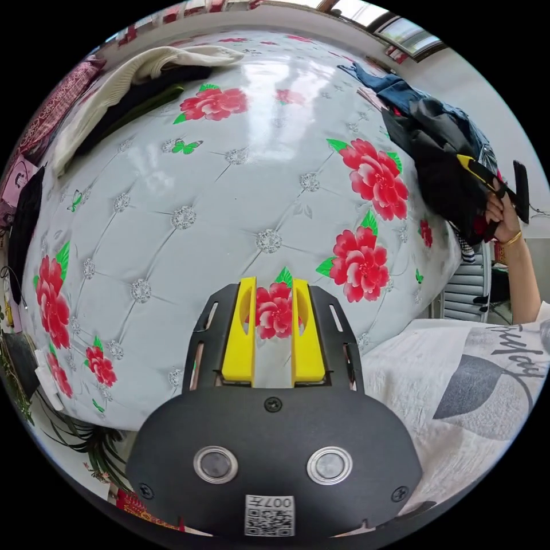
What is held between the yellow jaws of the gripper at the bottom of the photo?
Nothing, the jaws are empty
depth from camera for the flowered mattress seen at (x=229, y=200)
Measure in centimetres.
Around 16.9 cm.
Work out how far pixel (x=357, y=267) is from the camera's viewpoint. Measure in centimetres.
Around 21.0 cm.
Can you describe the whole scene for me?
A wide fisheye view shows a black gripper with yellow jaws in front of a large, shiny, pale surface with a floral print. Clothes or fabrics lie along its left and right edges, and there are leafy plants at the lower left. On the right, a person in a light printed top is holding up a black and yellow object.
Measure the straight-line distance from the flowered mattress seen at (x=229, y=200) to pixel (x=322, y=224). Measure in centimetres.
Around 11.9 cm.
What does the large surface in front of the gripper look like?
Glossy and white, with red flowers
